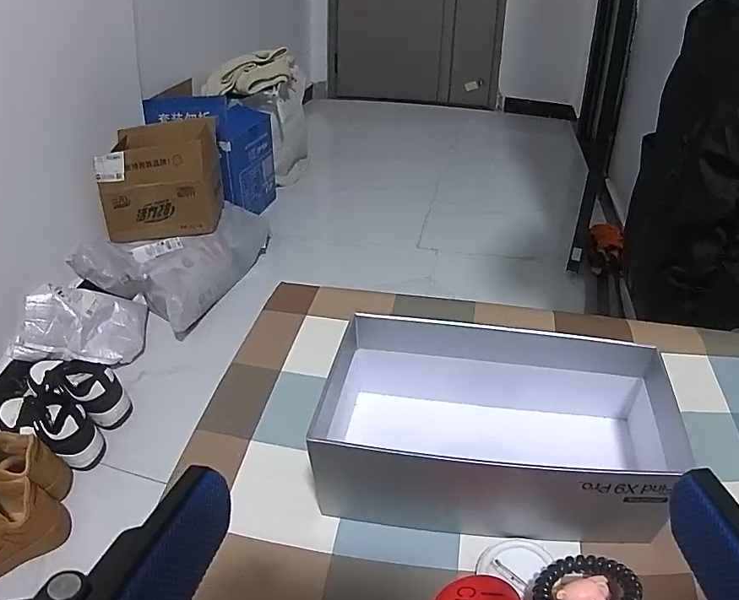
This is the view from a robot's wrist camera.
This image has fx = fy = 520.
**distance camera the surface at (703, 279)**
50.1 cm

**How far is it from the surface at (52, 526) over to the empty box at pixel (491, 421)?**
70.6 cm

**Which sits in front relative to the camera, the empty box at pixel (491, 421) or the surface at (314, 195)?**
the empty box at pixel (491, 421)

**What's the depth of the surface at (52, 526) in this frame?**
63.4 cm

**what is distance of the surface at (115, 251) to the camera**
107.3 cm

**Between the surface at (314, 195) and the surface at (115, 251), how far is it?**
68.0 cm

